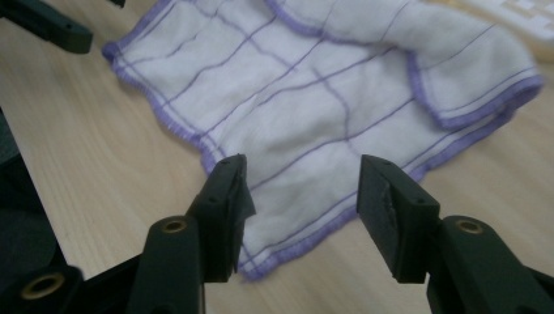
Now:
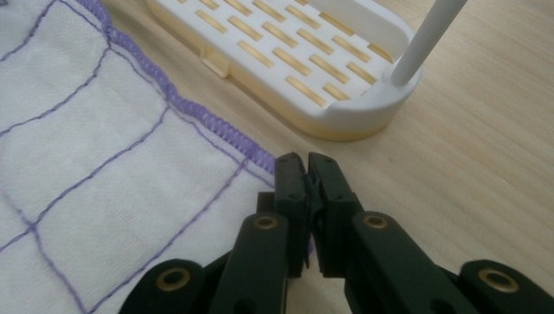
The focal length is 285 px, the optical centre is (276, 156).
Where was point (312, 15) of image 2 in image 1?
out of view
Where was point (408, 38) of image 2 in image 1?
out of view
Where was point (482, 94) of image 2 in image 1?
out of view
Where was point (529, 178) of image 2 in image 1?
out of view
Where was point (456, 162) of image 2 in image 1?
out of view
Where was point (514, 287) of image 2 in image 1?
on the gripper
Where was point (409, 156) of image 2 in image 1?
out of view
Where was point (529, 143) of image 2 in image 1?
out of view
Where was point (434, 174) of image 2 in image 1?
out of view
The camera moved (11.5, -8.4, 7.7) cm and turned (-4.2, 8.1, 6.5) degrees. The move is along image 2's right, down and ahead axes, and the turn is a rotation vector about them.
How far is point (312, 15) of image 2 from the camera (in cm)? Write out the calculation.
Match in image 1: out of view, so can't triangulate
Estimated depth ≈ 14.9 cm
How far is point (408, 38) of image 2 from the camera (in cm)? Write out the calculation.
Match in image 1: out of view, so can't triangulate
Estimated depth ≈ 12.7 cm
